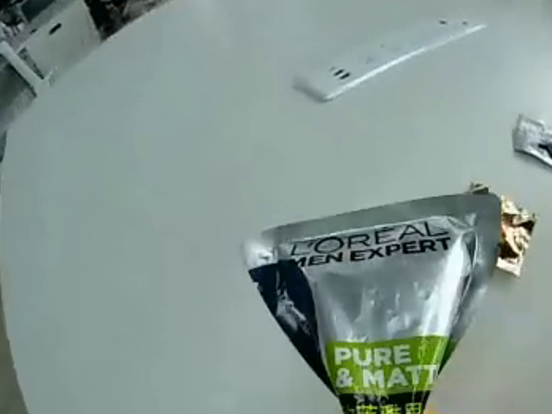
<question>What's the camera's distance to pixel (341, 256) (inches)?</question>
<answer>4.3 in.</answer>
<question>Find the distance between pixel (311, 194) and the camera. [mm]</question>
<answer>270 mm.</answer>
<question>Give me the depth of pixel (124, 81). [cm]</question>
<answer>47.5 cm.</answer>
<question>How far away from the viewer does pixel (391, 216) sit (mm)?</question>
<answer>114 mm.</answer>
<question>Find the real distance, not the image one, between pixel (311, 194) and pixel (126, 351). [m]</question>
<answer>0.201 m.</answer>
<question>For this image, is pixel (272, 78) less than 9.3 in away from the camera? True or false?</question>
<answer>False.</answer>
